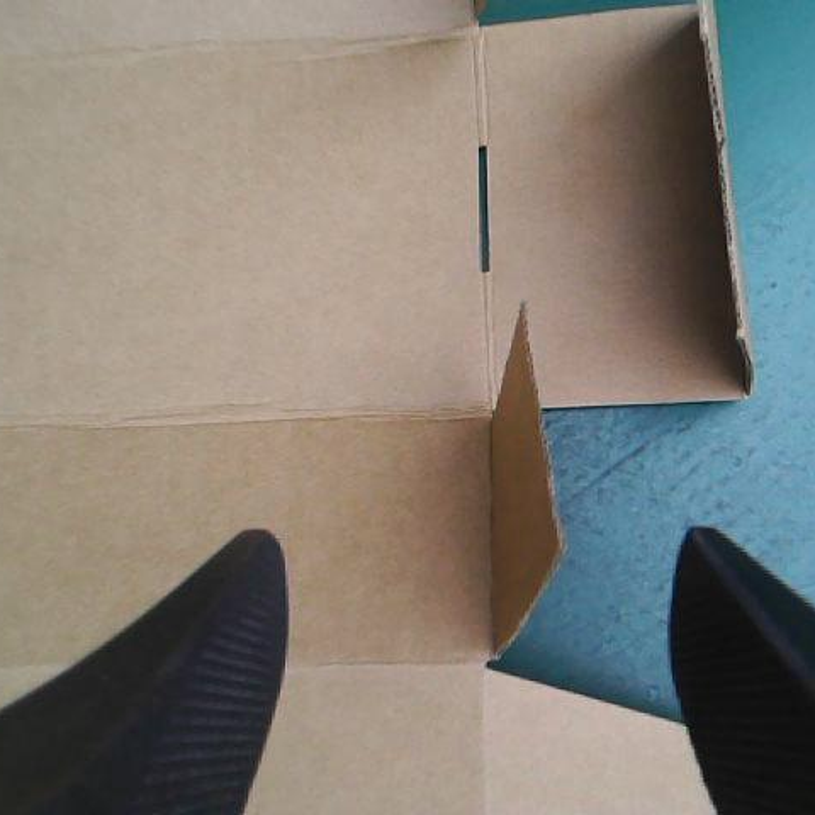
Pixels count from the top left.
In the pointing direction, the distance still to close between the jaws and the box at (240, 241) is 25cm.
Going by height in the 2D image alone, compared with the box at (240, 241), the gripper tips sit lower.
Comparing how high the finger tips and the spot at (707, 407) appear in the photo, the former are lower.
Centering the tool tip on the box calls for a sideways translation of 10cm left.
